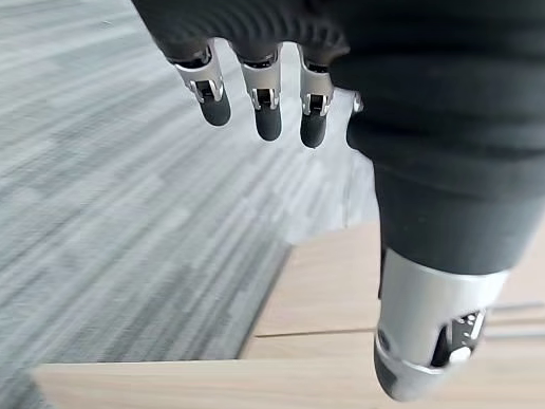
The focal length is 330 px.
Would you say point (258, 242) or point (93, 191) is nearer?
point (93, 191)

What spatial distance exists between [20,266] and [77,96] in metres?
0.392

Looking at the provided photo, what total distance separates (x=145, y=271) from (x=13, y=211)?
26.1 cm

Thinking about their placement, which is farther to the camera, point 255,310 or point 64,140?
point 255,310

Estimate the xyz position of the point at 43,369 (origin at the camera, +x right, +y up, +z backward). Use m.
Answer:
(-0.337, -0.244, -0.499)

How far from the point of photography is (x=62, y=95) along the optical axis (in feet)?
2.441

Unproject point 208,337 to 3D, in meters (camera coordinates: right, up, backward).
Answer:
(-0.159, -0.331, -0.821)

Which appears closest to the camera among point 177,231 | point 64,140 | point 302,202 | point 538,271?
point 538,271

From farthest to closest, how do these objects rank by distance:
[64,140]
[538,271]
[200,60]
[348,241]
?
1. [348,241]
2. [64,140]
3. [538,271]
4. [200,60]

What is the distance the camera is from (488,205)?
55 mm

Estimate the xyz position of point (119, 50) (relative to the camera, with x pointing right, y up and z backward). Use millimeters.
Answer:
(-393, 398, -897)

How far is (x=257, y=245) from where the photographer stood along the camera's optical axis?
1.056 metres

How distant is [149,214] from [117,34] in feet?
1.601

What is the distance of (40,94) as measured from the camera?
707 mm

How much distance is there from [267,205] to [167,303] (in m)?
0.503

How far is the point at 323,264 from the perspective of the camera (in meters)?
0.979

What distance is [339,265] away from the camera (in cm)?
93.2

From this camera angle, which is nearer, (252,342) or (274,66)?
(274,66)

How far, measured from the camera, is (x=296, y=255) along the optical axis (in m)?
1.121

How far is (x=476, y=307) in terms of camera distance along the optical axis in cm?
6.7

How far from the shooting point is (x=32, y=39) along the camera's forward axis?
0.735 m

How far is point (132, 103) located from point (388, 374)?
0.927m

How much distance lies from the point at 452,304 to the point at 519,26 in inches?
1.99
